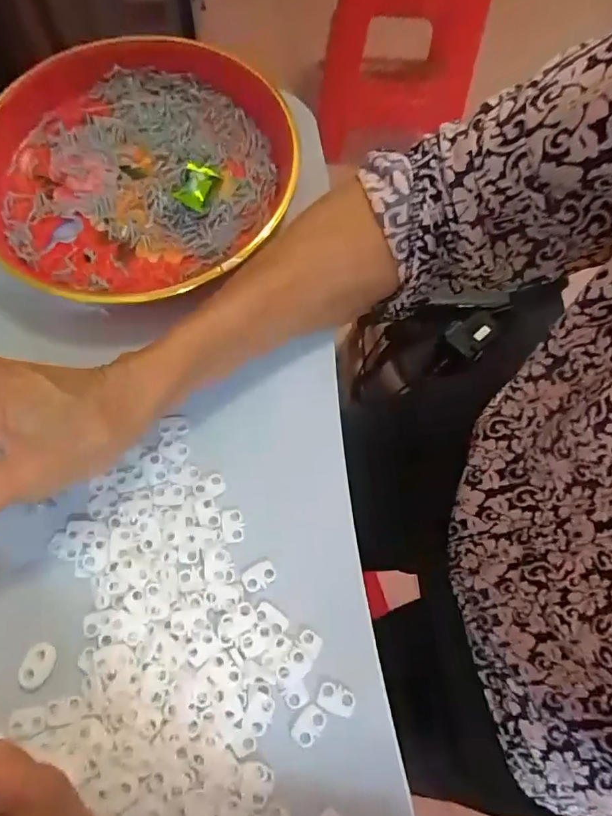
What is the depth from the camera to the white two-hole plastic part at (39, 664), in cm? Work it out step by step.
Edges: (49, 643), (25, 690)
Real size parallel to the image plane ~ 2.7 cm
Size in pixels = sqrt((49 - 25)**2 + (690 - 643)**2) = 53 px
Focal length ~ 500 px
Distance from the camera = focal length * real size / size in pixels = 500 * 2.7 / 53 = 25.5 cm
